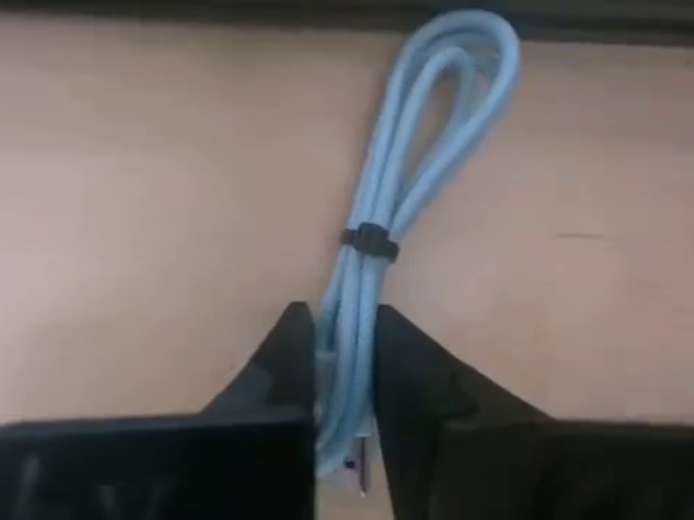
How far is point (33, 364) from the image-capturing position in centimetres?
9.8

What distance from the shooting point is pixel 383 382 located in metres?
0.089

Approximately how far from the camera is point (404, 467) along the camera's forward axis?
7.8cm

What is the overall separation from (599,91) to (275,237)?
0.094 m

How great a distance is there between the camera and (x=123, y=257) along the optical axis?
102mm

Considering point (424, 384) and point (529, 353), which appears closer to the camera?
point (424, 384)

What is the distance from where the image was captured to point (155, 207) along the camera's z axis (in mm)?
104

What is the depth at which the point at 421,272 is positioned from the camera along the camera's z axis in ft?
0.386

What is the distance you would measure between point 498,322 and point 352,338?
4.5 cm

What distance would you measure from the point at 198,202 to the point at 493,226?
0.073 meters

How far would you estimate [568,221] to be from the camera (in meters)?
0.127

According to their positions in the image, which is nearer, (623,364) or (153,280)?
(153,280)

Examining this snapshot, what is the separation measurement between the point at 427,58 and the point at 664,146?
72 mm

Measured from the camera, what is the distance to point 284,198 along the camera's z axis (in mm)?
111

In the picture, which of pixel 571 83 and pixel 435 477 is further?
pixel 571 83

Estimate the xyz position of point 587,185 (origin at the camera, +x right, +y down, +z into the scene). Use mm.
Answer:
(62, -19, 128)

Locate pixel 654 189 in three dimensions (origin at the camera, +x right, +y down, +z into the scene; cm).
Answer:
(8.2, -1.9, 13.2)
